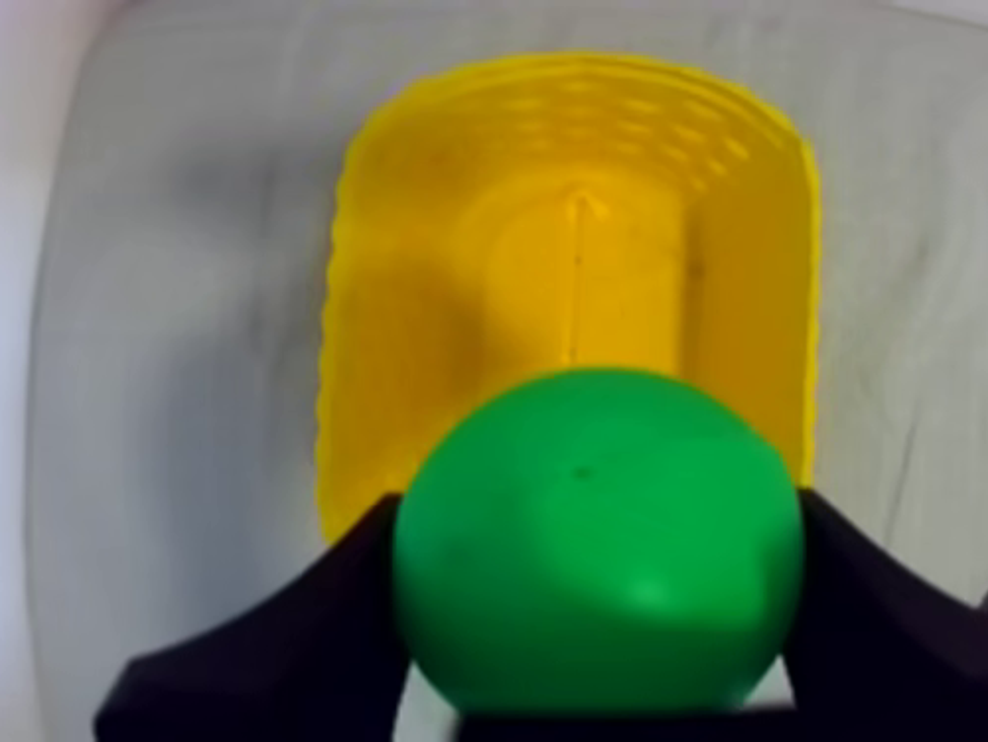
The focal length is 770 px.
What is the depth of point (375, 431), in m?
0.320
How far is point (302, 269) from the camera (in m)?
0.416
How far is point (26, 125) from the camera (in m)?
0.424
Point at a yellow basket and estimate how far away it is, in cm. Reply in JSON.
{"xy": [578, 222], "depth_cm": 38.4}
